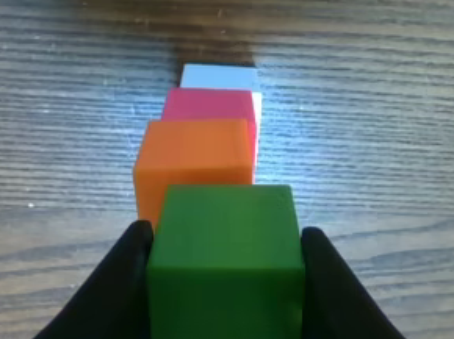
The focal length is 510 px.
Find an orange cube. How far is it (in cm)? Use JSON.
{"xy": [193, 167], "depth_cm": 11.2}
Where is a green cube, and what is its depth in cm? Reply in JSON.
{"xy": [224, 247], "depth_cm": 8.5}
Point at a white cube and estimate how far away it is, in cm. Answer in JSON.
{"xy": [223, 75], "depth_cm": 17.8}
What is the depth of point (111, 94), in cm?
18.7
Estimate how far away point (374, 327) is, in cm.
6.4
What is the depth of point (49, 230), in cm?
20.7
